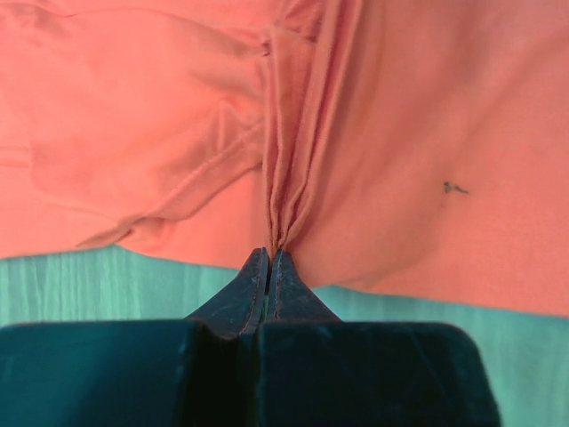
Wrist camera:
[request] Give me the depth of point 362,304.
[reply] Roughly 195 mm.
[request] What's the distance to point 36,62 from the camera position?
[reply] Roughly 220 mm.
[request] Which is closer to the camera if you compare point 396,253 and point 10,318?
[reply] Point 396,253.
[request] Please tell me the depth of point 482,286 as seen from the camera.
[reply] Roughly 173 mm.
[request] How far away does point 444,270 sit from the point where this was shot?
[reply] Roughly 176 mm.
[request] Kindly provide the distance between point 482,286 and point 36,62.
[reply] Roughly 295 mm.
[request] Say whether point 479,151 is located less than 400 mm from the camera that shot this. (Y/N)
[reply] Y.
